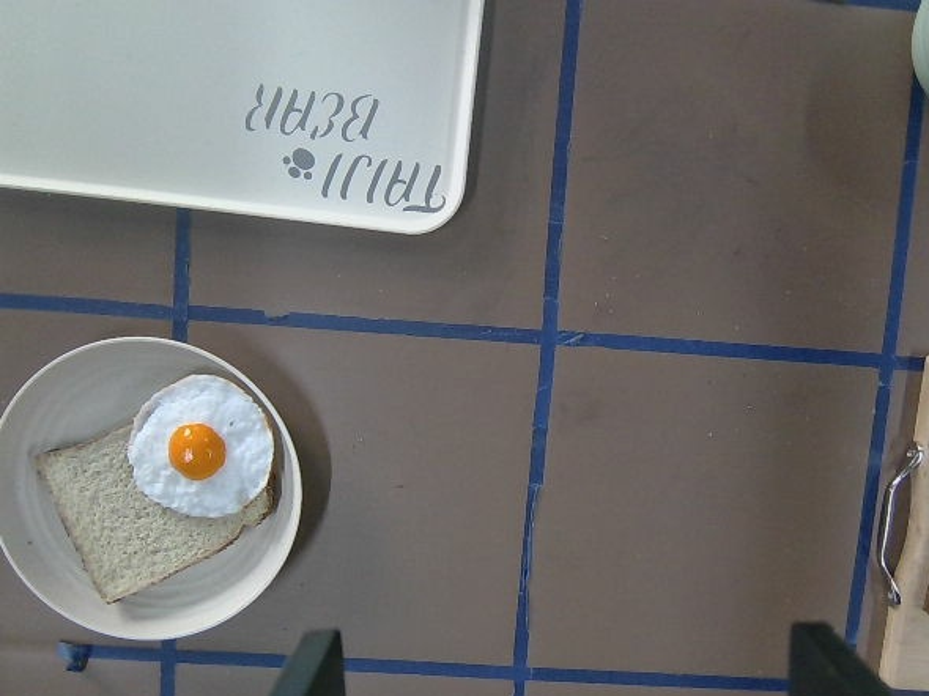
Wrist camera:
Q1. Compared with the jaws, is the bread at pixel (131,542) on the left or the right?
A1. Left.

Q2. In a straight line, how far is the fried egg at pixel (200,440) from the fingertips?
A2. 35.3 centimetres.

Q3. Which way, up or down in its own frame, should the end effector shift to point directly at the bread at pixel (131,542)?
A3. Down.

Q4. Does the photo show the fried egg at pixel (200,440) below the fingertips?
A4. No.

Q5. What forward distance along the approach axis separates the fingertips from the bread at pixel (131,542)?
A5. 29.8 centimetres.

